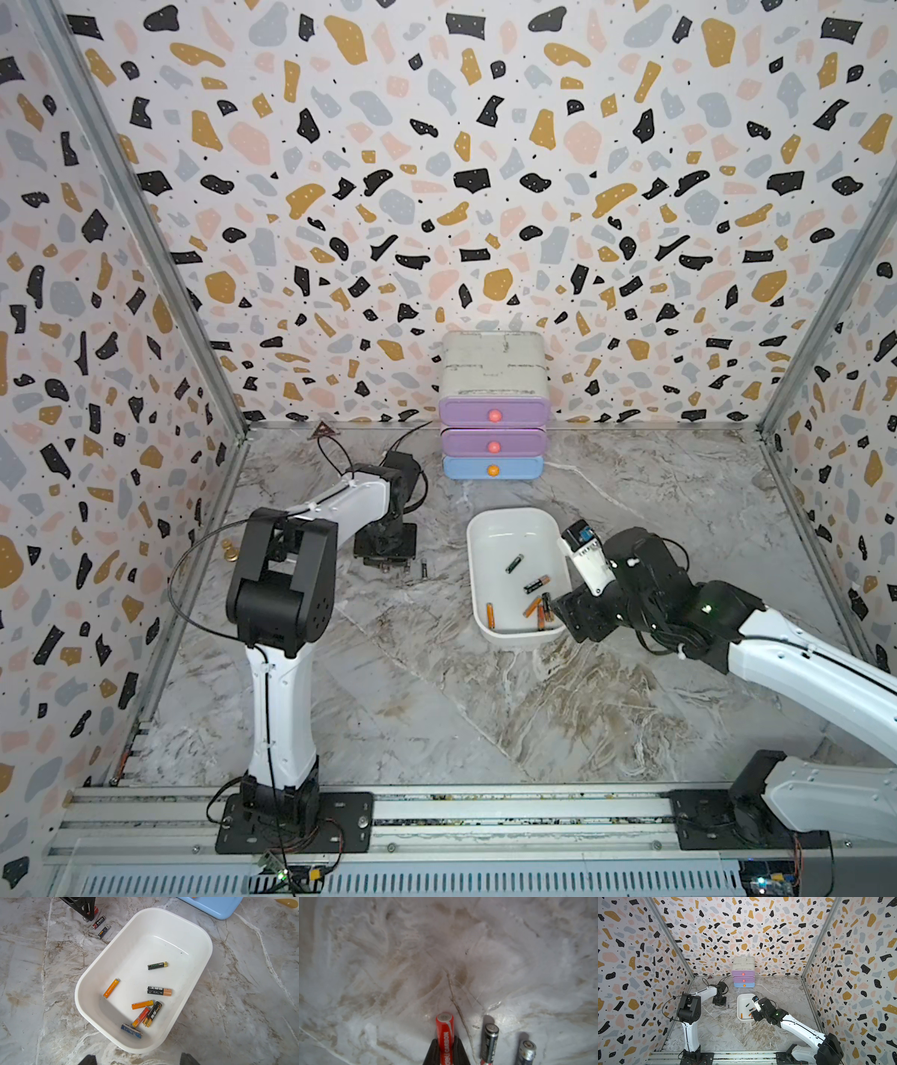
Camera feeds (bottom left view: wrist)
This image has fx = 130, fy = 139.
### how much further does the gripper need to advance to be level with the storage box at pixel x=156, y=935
Approximately 0.270 m

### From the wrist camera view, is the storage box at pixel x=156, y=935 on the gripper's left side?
No

